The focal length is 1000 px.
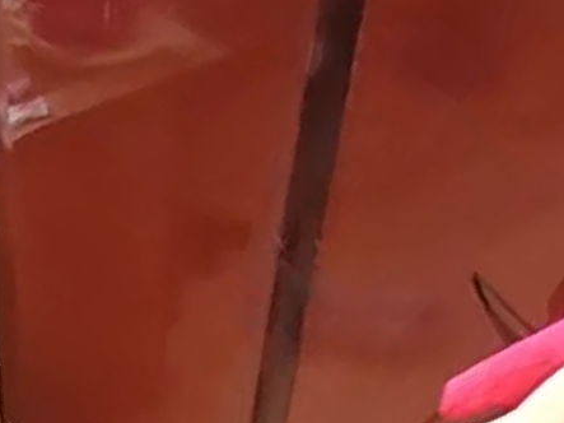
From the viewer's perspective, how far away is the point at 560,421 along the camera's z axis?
12.42 inches

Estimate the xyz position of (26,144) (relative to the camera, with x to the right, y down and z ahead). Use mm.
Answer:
(-197, -52, 756)

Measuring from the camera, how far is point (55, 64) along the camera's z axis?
0.858 meters

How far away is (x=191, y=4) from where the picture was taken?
4.488 ft

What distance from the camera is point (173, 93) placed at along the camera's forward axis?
33.48 inches

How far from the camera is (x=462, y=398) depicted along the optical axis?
36.1cm

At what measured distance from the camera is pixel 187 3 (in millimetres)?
1366

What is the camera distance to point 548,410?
321 mm

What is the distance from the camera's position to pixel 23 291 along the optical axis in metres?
0.824

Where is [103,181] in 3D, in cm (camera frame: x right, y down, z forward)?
(-14.8, -2.5, 82.2)

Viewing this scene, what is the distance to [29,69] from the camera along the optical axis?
831 millimetres
